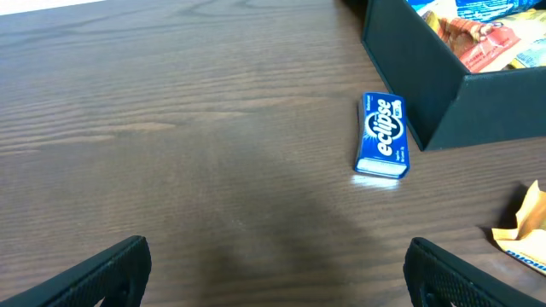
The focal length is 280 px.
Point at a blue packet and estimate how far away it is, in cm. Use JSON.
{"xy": [381, 154], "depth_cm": 21.3}
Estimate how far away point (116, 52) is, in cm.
37.1
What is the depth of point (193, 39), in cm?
37.8
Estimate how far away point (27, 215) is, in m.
0.225
